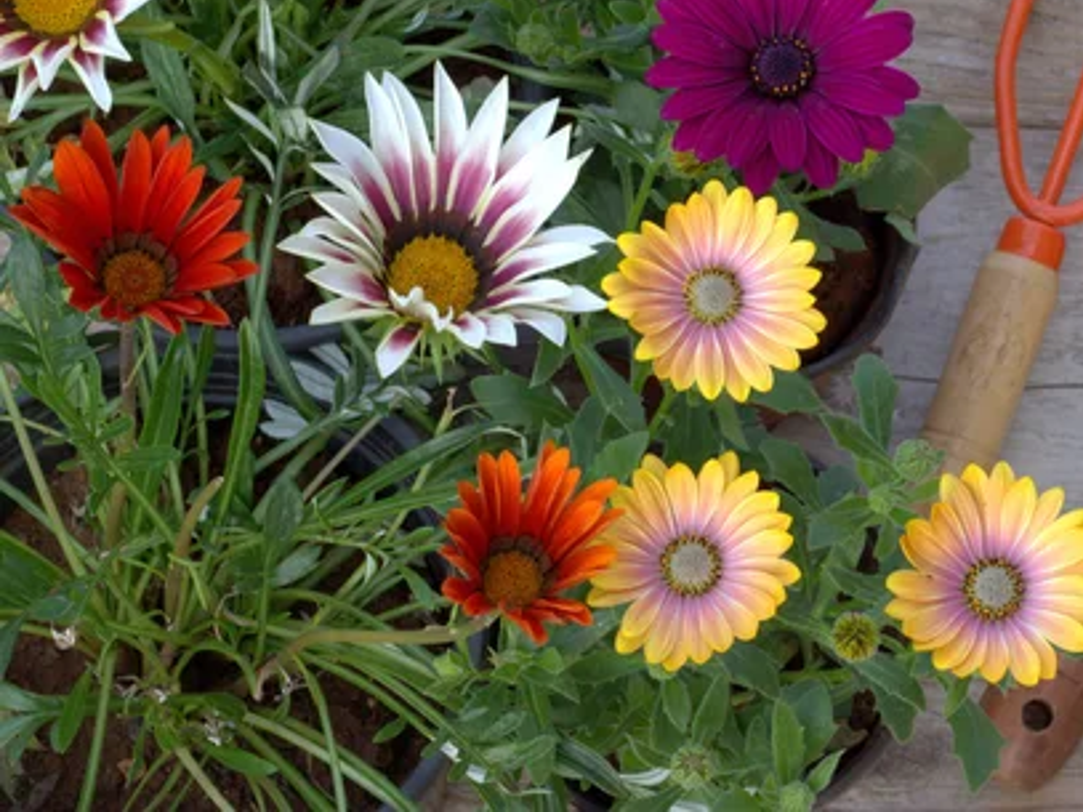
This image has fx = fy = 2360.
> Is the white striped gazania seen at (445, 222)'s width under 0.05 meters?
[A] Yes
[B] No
[B]
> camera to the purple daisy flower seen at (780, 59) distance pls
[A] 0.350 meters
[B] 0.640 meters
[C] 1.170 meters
[B]
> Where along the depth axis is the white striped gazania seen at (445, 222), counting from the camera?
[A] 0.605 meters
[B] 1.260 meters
[A]
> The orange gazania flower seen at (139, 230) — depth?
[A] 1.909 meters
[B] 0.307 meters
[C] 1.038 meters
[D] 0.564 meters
[D]
